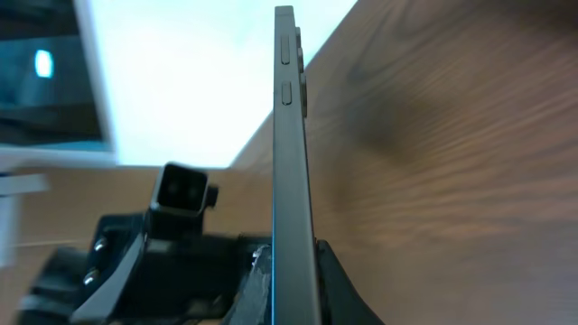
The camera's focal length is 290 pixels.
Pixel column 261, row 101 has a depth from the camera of 0.66 meters.
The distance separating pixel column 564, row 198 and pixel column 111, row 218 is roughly 0.32 meters.
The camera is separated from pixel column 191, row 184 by 0.27 meters.
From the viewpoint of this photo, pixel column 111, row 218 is 0.20 meters away.
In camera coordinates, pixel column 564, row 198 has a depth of 0.21 meters.
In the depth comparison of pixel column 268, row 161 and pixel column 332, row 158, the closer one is pixel column 332, row 158.
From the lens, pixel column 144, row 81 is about 0.56 meters away.
